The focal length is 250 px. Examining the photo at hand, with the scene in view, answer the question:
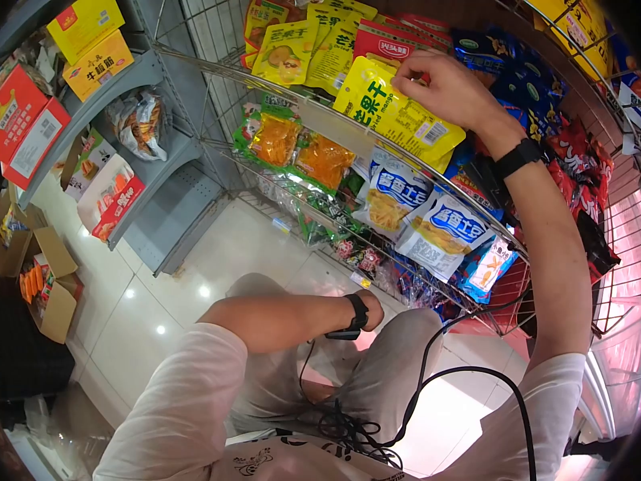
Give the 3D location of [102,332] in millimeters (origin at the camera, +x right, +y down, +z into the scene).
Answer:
(-1058, 452, 784)

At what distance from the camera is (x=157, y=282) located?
0.90 metres

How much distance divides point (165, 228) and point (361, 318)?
84.1 cm

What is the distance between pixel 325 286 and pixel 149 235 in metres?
0.76

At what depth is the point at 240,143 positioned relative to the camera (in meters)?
0.64

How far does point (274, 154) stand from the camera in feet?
1.89

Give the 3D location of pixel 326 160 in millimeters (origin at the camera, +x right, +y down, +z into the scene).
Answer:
(16, -194, 574)

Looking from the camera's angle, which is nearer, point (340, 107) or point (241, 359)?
point (241, 359)

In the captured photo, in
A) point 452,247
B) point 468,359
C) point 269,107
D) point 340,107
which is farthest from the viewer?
point 468,359

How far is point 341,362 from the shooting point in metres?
0.89

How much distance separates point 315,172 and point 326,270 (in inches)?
18.92

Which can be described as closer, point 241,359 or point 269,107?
point 241,359

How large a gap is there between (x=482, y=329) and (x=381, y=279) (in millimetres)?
436

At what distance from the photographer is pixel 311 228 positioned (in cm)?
75.0

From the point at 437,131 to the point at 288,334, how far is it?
1.142 ft

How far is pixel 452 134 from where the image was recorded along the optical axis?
10.85 inches

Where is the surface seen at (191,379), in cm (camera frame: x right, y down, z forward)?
(-13.0, 14.2, 19.7)

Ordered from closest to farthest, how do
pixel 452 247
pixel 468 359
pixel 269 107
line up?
pixel 452 247 → pixel 269 107 → pixel 468 359

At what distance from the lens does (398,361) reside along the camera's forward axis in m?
0.41

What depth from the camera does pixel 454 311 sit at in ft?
2.46

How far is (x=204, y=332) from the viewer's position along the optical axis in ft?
0.84

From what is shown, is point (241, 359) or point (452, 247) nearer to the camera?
point (241, 359)

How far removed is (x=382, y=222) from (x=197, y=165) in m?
0.82
